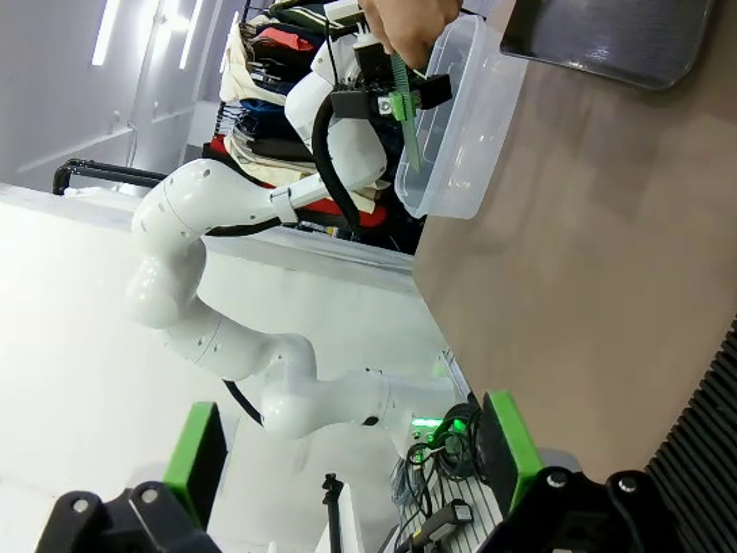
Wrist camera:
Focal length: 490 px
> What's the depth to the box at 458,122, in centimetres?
67.5 centimetres
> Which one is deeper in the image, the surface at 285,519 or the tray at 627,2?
The surface at 285,519
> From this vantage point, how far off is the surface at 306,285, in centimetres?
201.0 centimetres
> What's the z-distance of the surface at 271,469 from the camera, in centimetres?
232.6 centimetres
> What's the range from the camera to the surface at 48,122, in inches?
90.7 inches
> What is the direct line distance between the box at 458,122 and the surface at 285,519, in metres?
2.478 metres
